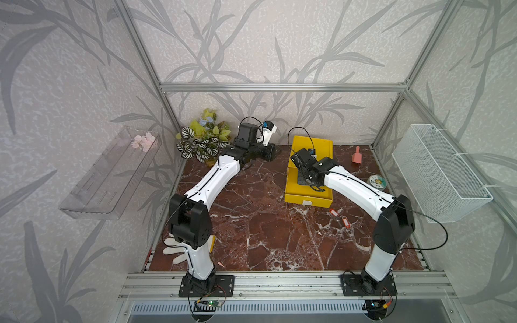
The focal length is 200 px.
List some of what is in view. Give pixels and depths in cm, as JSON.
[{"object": "pink plastic scoop", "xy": [356, 157], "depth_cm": 115.6}, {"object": "aluminium frame crossbar", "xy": [165, 88], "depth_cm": 95.2}, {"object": "white wire basket", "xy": [458, 193], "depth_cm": 58.9}, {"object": "pink artificial flower", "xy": [145, 142], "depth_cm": 78.2}]
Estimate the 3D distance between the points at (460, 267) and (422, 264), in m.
0.123
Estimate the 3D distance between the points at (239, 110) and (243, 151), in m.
0.536
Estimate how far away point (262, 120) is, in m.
1.141
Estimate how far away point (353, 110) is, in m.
1.087
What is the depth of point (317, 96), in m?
1.032
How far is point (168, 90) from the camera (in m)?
0.956
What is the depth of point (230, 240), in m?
0.863
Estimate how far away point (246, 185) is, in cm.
104.8
